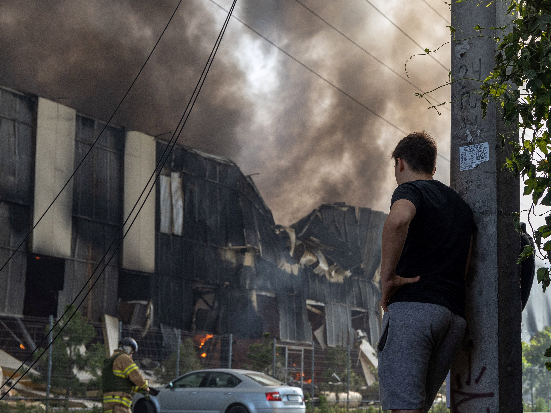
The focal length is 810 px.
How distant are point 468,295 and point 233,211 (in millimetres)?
32740

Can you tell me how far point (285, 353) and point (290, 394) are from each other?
10542mm

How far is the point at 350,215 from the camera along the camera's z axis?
44991mm

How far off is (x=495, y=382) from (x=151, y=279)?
28.8 metres

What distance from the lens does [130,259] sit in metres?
31.2

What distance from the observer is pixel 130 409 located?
1038 centimetres

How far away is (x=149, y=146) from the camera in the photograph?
108 feet

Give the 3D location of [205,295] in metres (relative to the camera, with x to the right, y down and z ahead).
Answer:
(-2.97, 3.82, 34.57)

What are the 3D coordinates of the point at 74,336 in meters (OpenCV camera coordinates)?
(-5.94, 3.86, 24.07)

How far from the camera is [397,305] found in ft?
12.1

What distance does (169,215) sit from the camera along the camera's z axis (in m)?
33.2

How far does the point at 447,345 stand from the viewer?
374 cm

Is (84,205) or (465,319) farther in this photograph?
(84,205)

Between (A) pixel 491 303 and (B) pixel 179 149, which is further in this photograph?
(B) pixel 179 149

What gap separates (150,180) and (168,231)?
23.6 metres

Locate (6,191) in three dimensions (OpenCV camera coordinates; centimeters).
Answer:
(-905, -50, 2779)

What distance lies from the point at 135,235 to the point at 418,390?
28.7m

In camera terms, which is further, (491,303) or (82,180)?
(82,180)

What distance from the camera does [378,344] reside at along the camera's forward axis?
3452 mm

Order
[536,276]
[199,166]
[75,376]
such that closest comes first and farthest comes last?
1. [536,276]
2. [75,376]
3. [199,166]

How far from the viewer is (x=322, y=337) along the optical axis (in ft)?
135

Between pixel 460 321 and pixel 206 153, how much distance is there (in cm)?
3270

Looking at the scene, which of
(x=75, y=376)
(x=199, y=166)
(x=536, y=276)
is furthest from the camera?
(x=199, y=166)
